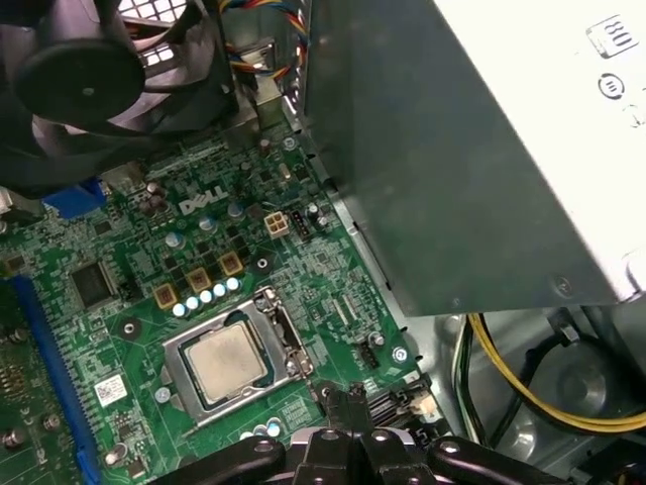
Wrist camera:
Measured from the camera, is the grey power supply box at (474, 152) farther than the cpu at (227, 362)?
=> no
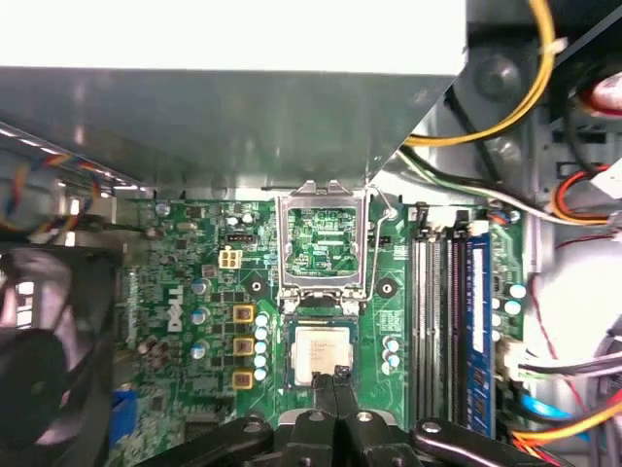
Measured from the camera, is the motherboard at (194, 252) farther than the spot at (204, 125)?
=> yes
